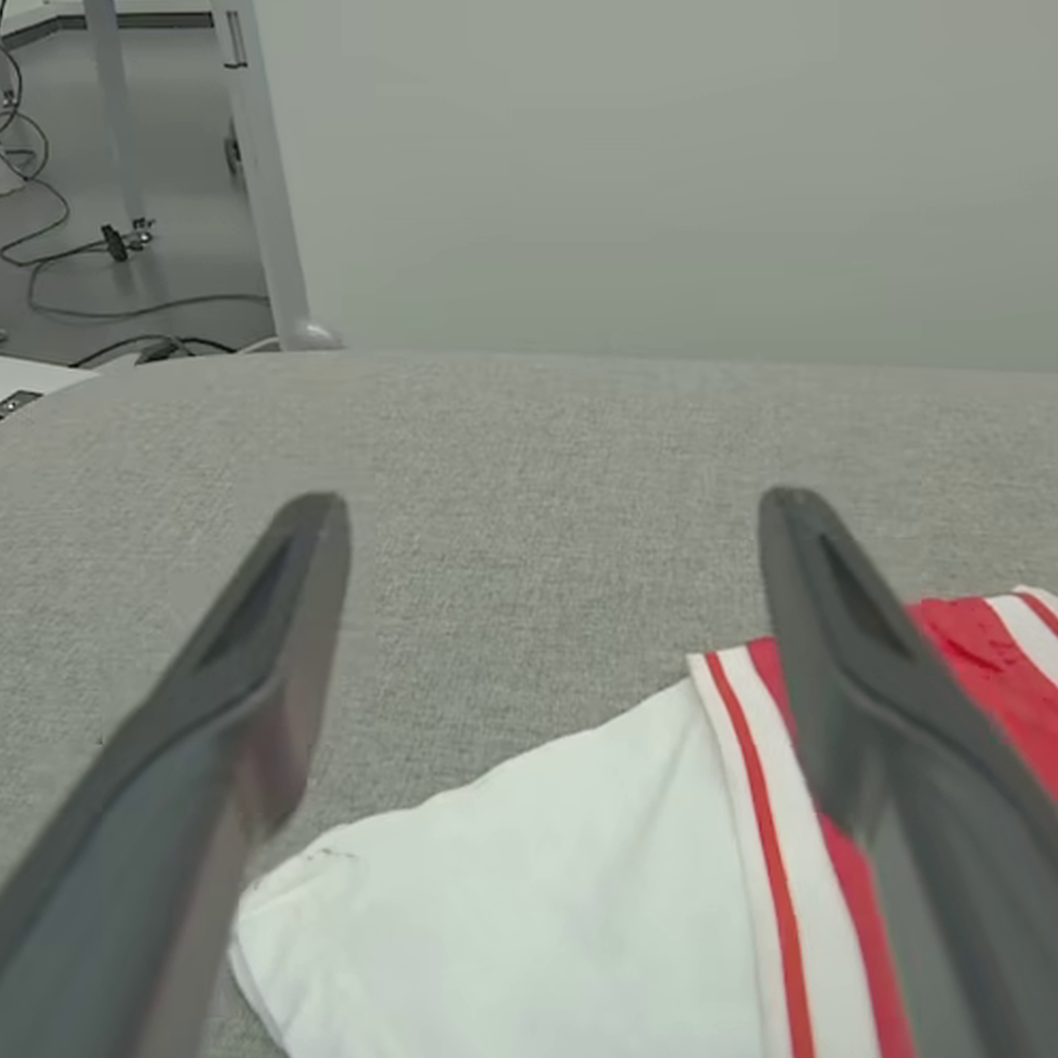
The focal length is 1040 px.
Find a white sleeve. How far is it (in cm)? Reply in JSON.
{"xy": [498, 965], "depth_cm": 20.0}
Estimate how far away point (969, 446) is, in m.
0.351
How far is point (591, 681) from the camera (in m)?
0.268
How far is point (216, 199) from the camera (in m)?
1.747
